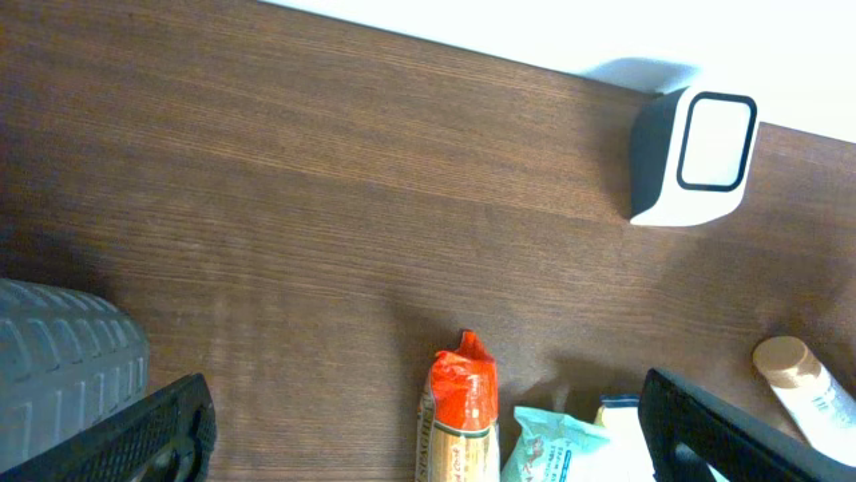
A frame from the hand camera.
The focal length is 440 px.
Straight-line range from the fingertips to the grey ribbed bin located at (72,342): 23.7 centimetres.
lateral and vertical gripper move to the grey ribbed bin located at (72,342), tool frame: Left: 19.3 centimetres; down: 7.9 centimetres.
